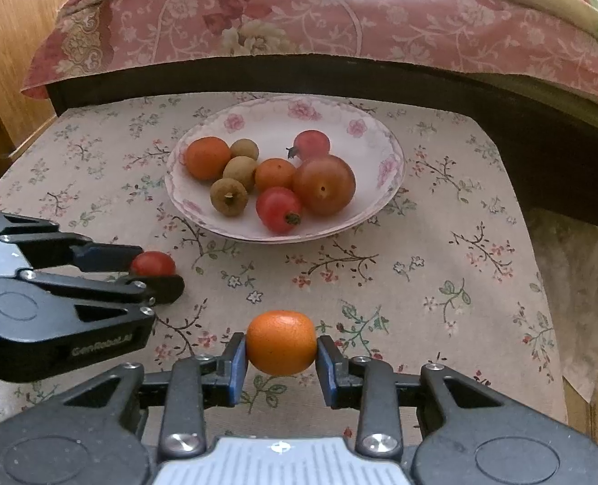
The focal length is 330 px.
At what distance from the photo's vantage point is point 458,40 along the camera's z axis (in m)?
0.280

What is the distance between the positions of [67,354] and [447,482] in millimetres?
124

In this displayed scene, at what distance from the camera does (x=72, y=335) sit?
0.097m

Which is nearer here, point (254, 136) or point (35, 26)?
point (254, 136)

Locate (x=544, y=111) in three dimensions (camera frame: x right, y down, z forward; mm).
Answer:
(296, -163, 304)

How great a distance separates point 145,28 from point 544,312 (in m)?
0.510

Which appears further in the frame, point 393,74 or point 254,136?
point 393,74

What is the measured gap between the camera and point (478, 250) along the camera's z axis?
8.91 inches

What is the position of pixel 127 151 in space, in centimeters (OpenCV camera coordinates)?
(-18.2, -10.0, 32.1)

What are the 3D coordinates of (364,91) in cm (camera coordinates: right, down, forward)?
(7.5, -17.1, 35.2)

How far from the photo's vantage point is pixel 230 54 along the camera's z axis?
0.341m

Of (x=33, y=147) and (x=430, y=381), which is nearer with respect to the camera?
(x=430, y=381)

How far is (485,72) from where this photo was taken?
0.958ft

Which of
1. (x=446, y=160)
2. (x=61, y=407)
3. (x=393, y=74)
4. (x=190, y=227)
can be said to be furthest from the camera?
(x=393, y=74)

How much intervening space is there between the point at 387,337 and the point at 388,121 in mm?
240

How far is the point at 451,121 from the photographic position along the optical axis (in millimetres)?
333

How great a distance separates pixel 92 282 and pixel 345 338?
0.460ft

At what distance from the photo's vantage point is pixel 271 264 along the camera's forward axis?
0.225 meters

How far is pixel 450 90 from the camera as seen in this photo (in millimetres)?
325

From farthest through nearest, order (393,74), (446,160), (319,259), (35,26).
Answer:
(35,26), (393,74), (446,160), (319,259)

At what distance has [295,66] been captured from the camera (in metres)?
0.346

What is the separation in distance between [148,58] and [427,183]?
36.0cm

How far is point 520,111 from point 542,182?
0.115 metres
